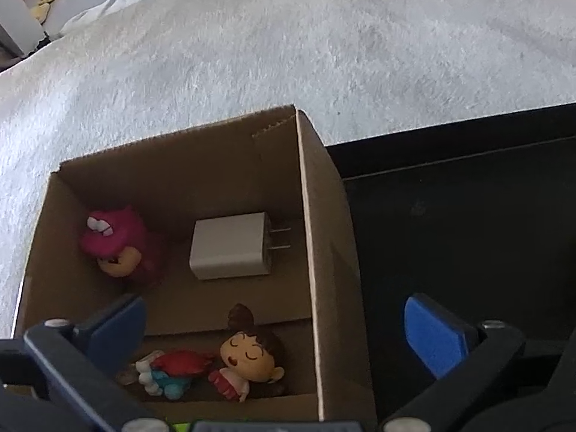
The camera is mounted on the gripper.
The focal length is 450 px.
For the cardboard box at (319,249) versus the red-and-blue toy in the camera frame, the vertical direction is up.
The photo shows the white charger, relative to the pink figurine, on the right.
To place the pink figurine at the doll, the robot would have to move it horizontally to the right in the image.
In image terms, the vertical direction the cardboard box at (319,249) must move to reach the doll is down.
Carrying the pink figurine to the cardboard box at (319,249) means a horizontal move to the right in the frame.
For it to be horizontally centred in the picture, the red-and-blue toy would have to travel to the right.
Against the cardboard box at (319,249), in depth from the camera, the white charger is farther.
